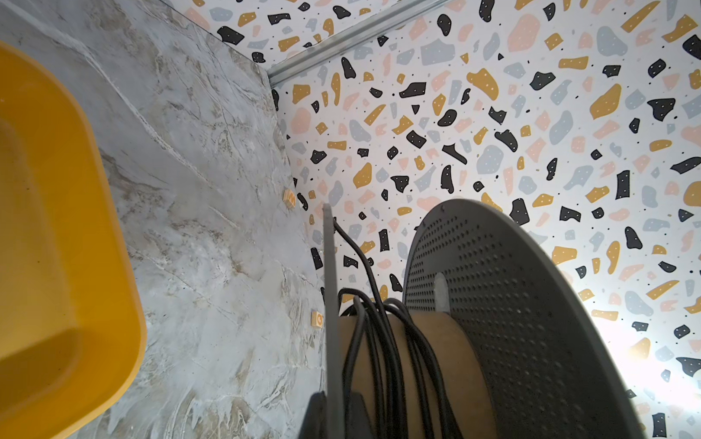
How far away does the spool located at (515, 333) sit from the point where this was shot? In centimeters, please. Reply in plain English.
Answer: In this image, the depth of the spool located at (515, 333) is roughly 9.6 cm.
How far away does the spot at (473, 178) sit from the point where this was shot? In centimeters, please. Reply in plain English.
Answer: In this image, the depth of the spot at (473, 178) is roughly 68.8 cm.
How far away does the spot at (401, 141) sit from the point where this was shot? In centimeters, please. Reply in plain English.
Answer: In this image, the depth of the spot at (401, 141) is roughly 71.1 cm.
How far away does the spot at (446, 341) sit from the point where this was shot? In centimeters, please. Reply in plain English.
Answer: In this image, the depth of the spot at (446, 341) is roughly 12.5 cm.
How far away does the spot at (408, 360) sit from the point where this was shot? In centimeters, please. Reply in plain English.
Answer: In this image, the depth of the spot at (408, 360) is roughly 12.0 cm.
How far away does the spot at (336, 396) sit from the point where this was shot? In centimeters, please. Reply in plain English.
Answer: In this image, the depth of the spot at (336, 396) is roughly 6.9 cm.
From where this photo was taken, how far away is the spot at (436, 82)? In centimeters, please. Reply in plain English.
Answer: The spot at (436, 82) sits 67.9 cm from the camera.
